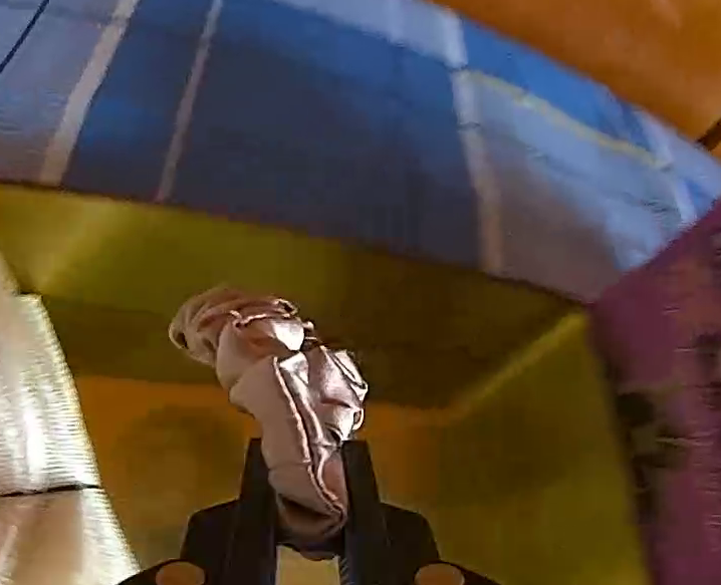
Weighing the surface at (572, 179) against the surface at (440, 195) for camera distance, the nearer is the surface at (440, 195).
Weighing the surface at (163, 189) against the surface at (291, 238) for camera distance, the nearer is the surface at (291, 238).
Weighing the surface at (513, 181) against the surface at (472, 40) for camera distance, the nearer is the surface at (513, 181).
